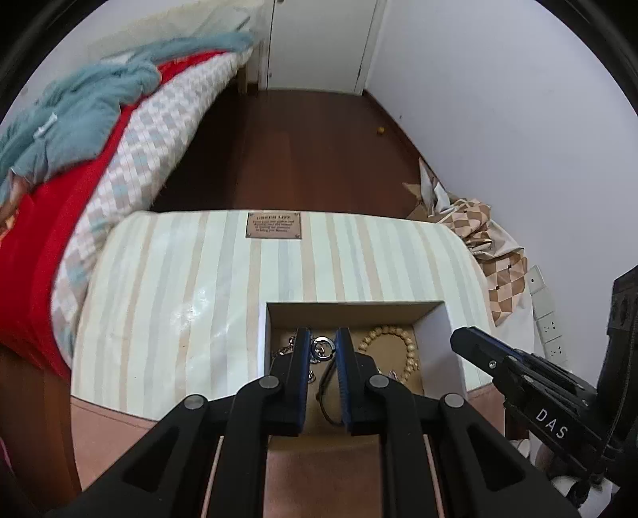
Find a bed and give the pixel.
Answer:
(80,159)

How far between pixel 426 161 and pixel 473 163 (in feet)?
1.291

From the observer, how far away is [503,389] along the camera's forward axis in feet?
0.310

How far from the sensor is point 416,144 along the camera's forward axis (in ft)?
4.147

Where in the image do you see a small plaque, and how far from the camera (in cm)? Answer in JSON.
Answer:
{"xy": [274, 225], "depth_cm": 32.5}

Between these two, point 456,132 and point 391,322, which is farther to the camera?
point 456,132

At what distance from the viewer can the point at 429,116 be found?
1.068 m

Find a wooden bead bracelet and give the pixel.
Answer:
(399, 339)

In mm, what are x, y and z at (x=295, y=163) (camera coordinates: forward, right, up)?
(1120, -125, 527)

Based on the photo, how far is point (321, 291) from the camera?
288mm

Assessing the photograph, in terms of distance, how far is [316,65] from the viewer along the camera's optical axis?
60.20 inches

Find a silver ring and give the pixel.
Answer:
(322,344)

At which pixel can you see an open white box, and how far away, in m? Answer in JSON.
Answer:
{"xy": [439, 339], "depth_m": 0.227}

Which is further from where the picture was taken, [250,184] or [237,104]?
[237,104]

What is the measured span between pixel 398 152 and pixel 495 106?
2.487 feet

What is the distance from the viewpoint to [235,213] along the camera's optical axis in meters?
0.327

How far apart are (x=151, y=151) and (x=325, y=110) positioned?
5.026 feet

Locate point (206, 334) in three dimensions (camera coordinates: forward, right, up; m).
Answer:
(0.240, -0.125, -0.069)

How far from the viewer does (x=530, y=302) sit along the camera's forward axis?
60.2cm

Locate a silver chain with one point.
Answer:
[283, 351]

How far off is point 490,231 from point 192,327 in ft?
2.983

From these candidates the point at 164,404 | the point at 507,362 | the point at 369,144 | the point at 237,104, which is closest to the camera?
the point at 507,362

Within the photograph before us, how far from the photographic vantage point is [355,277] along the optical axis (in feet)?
1.002
